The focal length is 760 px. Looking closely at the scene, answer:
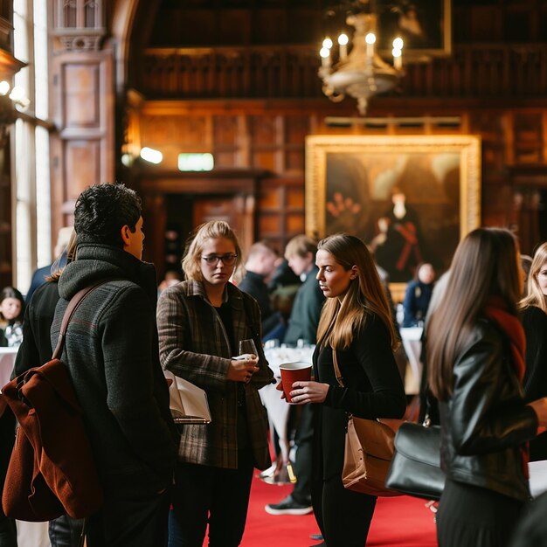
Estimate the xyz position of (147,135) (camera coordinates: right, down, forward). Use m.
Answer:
(-2.05, -2.23, 12.27)

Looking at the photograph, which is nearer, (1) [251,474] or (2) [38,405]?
(2) [38,405]

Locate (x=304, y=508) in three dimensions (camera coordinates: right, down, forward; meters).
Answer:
(0.20, 1.52, 4.91)

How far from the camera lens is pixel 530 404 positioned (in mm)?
2035

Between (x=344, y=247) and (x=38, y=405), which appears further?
(x=344, y=247)

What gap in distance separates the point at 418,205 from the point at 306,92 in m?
2.60

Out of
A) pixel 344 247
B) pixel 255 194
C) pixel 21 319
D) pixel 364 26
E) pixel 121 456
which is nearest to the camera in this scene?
pixel 121 456

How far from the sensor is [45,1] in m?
10.4

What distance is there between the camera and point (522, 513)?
76.8 inches

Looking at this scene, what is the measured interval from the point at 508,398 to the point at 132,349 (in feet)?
3.46

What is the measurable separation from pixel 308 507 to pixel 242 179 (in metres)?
7.94

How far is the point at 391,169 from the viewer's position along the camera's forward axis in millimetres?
12352

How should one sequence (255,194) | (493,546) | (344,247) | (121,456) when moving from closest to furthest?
(493,546), (121,456), (344,247), (255,194)

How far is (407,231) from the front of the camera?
1232 centimetres

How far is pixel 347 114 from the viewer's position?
12328mm

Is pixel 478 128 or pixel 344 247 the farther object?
pixel 478 128

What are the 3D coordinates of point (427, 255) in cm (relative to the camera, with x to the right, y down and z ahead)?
(251, -29, 1232)

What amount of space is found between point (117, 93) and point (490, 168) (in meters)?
6.03

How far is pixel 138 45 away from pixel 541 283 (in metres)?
10.2

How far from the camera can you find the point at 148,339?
7.41 feet

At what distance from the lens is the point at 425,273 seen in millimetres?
9266

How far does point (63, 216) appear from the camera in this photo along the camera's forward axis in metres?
10.5

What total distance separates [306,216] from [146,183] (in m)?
2.62
